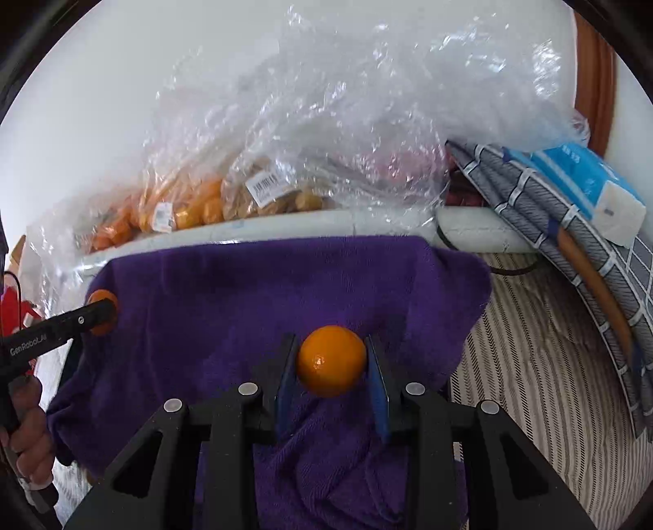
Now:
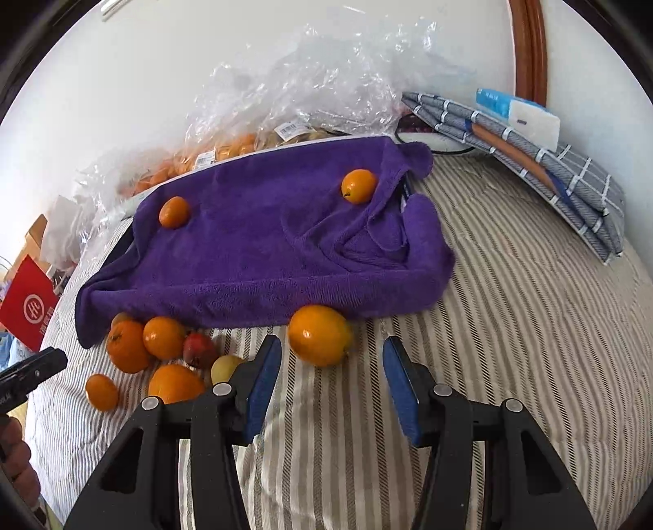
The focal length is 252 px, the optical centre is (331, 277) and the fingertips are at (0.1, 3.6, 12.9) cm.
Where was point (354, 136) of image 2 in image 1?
[368, 224]
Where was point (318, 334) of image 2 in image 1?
out of view
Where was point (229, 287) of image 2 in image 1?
out of view
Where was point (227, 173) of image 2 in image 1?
[177, 270]
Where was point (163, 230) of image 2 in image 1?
[111, 348]
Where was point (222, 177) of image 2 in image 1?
[171, 274]
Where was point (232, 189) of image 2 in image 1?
[185, 297]
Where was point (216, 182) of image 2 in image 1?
[164, 282]
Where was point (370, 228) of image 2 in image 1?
[371, 469]
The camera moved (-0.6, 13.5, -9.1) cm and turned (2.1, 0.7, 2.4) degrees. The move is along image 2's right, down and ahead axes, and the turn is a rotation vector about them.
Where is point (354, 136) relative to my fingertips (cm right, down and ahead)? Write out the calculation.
Match in image 1: (368, 224)
Lens distortion: too large to triangulate
Depth by eye ≈ 26.4 cm
Right of the camera ≈ 2.7 cm
Down from the camera ≈ -16.6 cm
Offset = (right, down, depth) - fingertips = (2.7, -16.6, 26.4) - (0.1, 3.6, 12.9) = (2.6, -20.2, 13.5) cm
Would closing now pinch that exact spot? no
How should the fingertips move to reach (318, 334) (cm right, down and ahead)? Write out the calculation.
Match in image 1: out of view, so can't triangulate
Depth by eye ≈ 12.2 cm
Right of the camera = (x - centre x) · depth / focal length = (318 - 331) · 12.2 / 252 = -0.6 cm
Down from the camera = (y - centre y) · depth / focal length = (334 - 277) · 12.2 / 252 = 2.8 cm
Offset = (right, down, depth) - fingertips = (-0.6, 2.8, 12.2) - (0.1, 3.6, 12.9) = (-0.7, -0.8, -0.7) cm
Would closing now pinch that exact spot? yes
